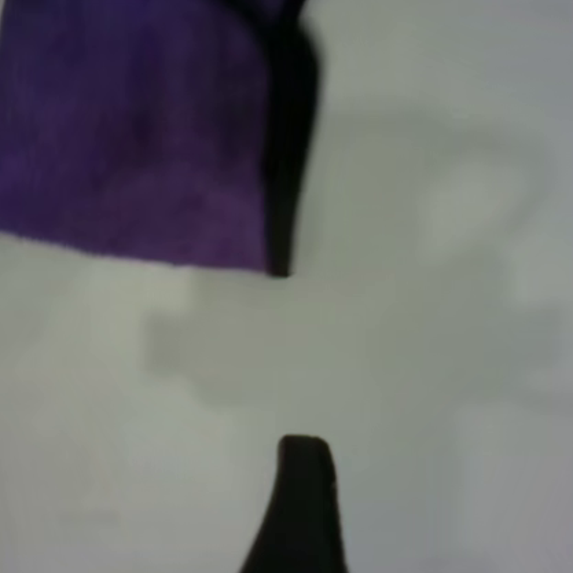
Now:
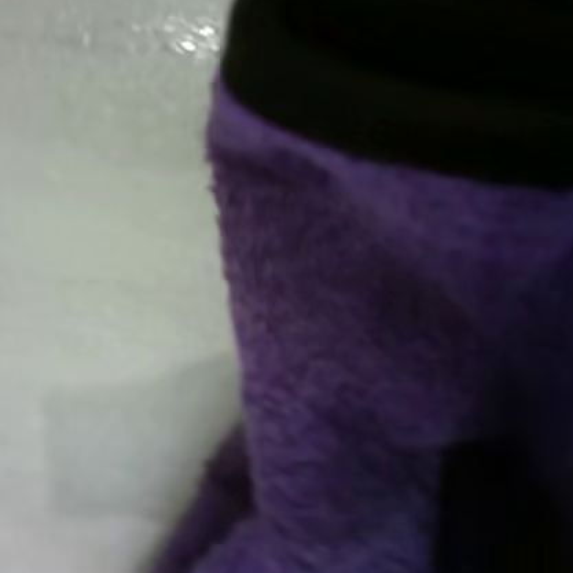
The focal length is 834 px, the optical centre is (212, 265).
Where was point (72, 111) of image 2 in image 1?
out of view
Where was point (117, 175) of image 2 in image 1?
out of view
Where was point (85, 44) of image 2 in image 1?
out of view
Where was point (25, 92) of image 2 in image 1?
out of view
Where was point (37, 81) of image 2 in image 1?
out of view
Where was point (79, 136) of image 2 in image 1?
out of view
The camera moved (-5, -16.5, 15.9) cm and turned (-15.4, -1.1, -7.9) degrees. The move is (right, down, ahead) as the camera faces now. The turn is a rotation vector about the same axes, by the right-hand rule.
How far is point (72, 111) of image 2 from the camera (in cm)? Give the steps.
Match in image 1: out of view, so can't triangulate
Depth ≈ 10.7 cm
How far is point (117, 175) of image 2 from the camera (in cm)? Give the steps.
Match in image 1: out of view, so can't triangulate
Depth ≈ 11.1 cm
